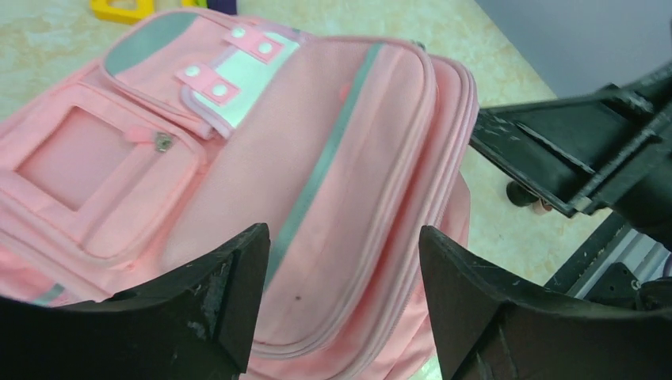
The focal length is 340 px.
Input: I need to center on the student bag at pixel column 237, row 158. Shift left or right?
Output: left
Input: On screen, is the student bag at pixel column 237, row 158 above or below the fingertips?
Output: above
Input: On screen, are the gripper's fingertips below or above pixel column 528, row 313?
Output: above
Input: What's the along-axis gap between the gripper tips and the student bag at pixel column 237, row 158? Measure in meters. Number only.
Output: 0.087
